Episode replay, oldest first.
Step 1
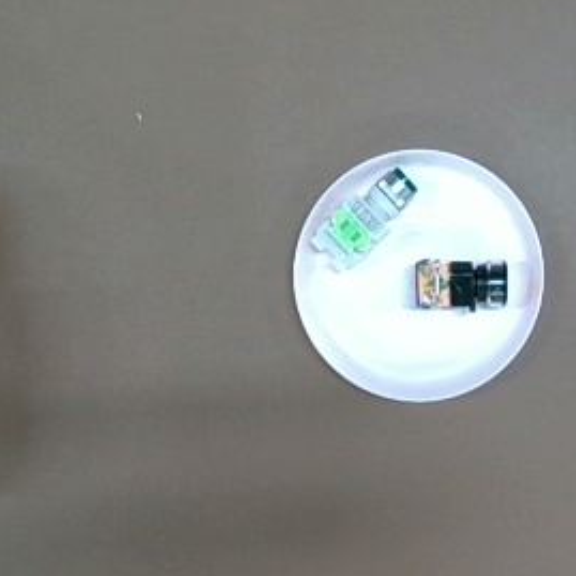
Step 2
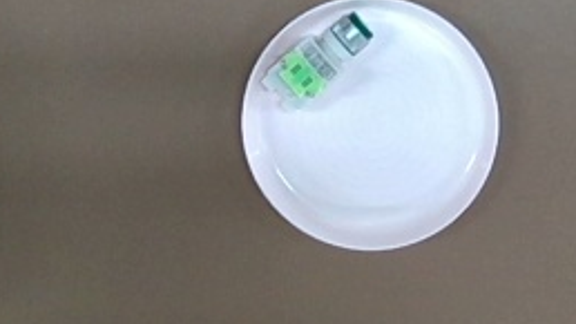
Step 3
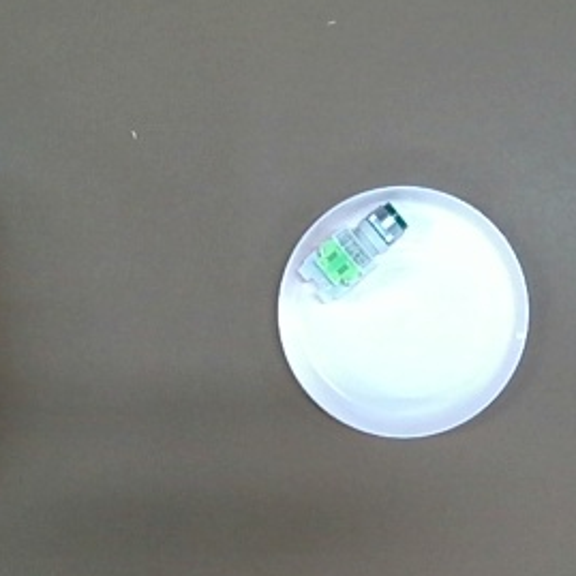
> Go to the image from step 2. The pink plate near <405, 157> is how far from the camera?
0.636 m.
